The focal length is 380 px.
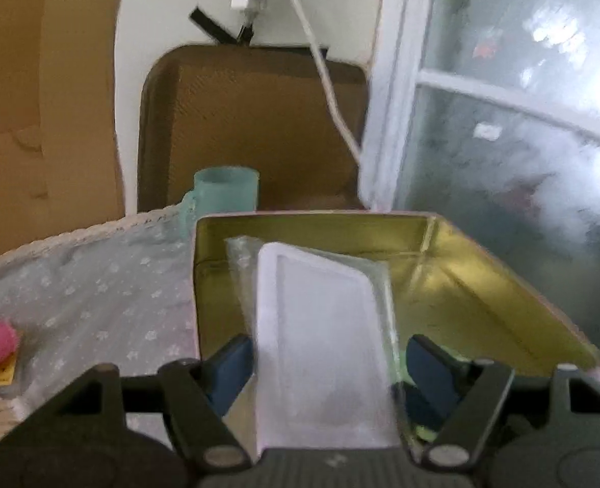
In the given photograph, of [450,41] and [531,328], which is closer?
[531,328]

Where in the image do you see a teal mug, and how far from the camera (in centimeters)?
(227, 194), 42.3 centimeters

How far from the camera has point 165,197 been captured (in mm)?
440

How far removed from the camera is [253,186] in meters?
0.44

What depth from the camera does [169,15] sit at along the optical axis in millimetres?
354

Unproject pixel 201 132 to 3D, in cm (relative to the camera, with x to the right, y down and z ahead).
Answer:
(-11.7, -13.0, 42.3)

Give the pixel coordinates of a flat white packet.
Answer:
[320,337]

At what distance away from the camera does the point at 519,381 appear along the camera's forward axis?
0.08 meters

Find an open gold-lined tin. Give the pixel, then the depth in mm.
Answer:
(305, 230), 432 mm

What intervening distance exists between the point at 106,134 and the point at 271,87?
0.21 metres

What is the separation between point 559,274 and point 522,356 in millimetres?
181

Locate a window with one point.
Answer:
[555, 133]

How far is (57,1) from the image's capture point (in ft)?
0.86

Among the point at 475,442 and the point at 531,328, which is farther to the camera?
the point at 531,328

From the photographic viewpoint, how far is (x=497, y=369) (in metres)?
0.09

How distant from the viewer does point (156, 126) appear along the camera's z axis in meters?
0.39

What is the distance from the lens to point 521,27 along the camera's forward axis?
37.7cm

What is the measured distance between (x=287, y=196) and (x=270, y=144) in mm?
89

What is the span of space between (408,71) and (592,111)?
28.5 cm

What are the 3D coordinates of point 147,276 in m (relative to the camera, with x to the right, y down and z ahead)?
(-0.172, 0.036, 0.403)

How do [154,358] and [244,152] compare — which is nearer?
[154,358]
